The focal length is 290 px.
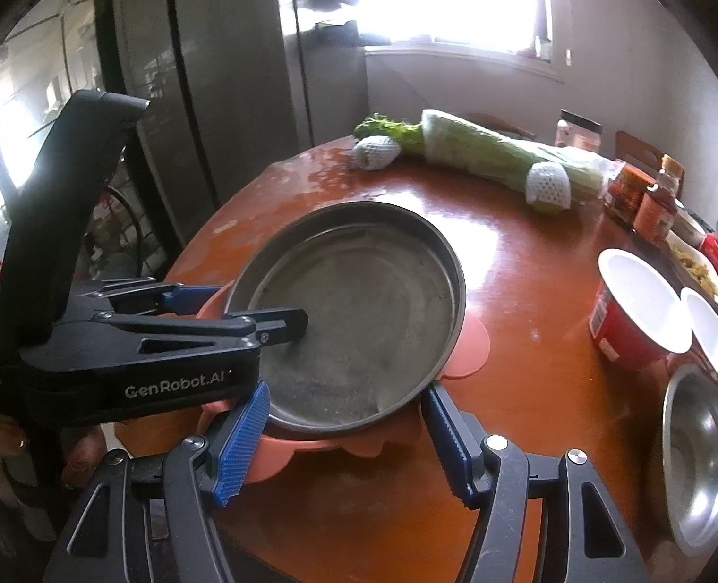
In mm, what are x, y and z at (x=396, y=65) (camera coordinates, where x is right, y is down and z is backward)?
(183, -1054, -1048)

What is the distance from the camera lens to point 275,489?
0.121m

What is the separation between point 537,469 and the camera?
0.062 meters

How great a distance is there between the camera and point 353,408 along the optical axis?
130 mm

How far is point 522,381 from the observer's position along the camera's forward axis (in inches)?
6.33

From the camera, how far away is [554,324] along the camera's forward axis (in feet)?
0.631

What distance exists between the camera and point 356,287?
0.170 m

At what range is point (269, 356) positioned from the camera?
158mm

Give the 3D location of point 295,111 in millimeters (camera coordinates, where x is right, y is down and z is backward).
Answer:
(-186, -553, -754)

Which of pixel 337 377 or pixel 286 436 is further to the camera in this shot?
pixel 337 377

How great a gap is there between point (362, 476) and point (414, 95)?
1.452 m

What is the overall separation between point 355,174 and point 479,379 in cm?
33.3

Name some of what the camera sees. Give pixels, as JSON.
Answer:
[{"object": "steel bowl", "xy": [697, 458]}]

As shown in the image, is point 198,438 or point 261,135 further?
point 261,135

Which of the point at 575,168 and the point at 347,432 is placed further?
the point at 575,168

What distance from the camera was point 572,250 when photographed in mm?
263

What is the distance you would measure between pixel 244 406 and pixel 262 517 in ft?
0.250

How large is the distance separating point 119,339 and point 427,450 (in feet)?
0.488
